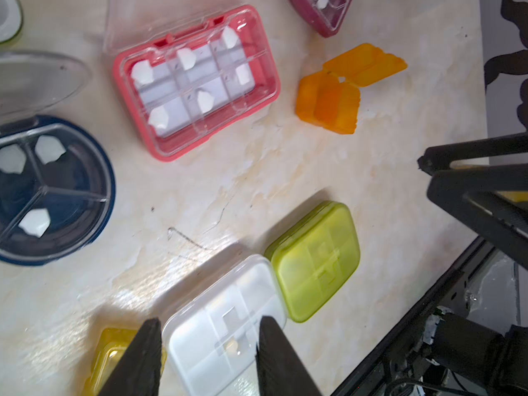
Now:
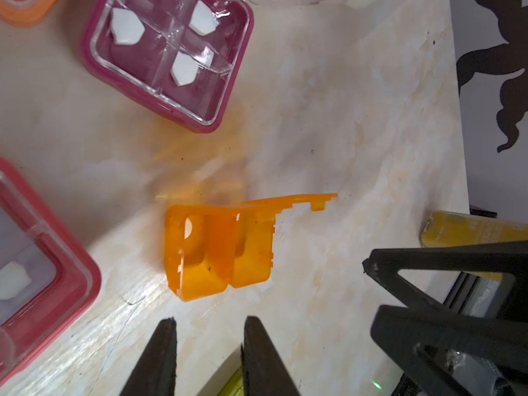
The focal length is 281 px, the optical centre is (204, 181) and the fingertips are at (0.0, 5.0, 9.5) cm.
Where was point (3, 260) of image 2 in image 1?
[244, 61]
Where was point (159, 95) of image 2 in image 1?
[311, 5]
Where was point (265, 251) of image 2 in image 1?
[352, 117]
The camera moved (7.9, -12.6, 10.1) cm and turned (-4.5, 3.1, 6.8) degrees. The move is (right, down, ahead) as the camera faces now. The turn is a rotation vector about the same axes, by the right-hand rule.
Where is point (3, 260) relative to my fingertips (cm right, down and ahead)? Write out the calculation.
In image 1: (244, 61)
Lens distortion: small, but non-square pixels can throw off triangulation
Depth by eye ≈ 10.5 cm
Right of the camera ≈ -7.5 cm
Down from the camera ≈ 2.8 cm
From the fingertips = (right, down, depth) - fingertips = (-7.5, 2.8, 10.5) - (0.0, 5.0, 9.5) = (-7.5, -2.2, 1.0) cm
Would closing now pinch that exact spot? no
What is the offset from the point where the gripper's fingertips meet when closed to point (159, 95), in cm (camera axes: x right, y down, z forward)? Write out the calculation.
In image 1: (311, 5)
Lens distortion: small, but non-square pixels can throw off triangulation
Depth by eye ≈ 12.3 cm
Right of the camera ≈ -2.0 cm
Down from the camera ≈ -3.5 cm
From the fingertips = (right, down, depth) - fingertips = (-2.0, -3.5, 12.3) - (0.0, 5.0, 9.5) = (-2.0, -8.5, 2.8) cm
Would closing now pinch that exact spot? no
